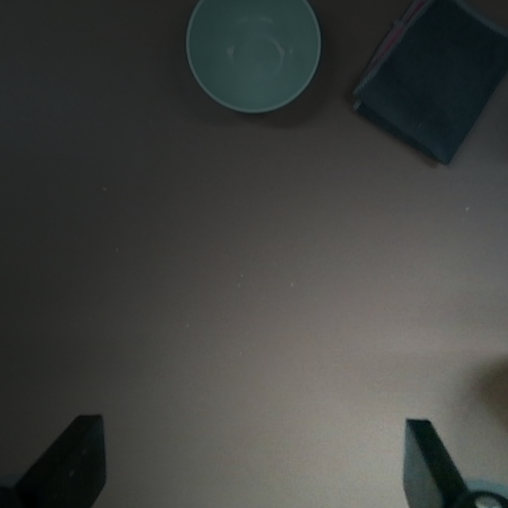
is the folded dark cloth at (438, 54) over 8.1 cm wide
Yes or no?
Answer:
Yes
